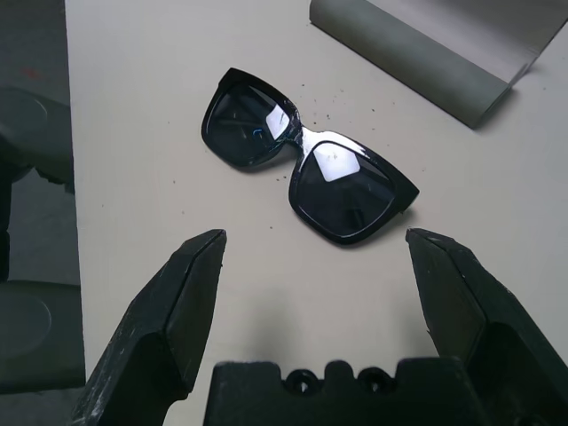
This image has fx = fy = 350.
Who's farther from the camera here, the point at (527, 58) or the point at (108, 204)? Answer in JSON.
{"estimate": "point at (527, 58)"}
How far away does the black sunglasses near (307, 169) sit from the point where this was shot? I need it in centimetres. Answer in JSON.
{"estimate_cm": 19.7}
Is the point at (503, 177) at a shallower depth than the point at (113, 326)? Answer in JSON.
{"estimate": false}
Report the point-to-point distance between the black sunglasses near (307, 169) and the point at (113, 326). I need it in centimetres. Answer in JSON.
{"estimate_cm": 12.6}
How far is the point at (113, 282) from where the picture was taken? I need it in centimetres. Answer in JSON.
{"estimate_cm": 17.1}
